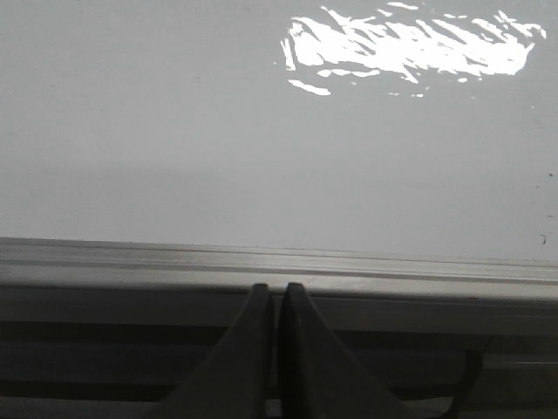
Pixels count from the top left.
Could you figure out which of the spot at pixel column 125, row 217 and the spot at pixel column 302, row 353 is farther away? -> spot at pixel column 125, row 217
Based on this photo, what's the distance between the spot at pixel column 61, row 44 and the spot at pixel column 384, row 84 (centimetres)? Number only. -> 15.0
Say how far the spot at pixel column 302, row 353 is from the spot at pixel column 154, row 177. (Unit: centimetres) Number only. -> 13.3
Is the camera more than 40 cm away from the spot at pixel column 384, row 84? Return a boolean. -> false
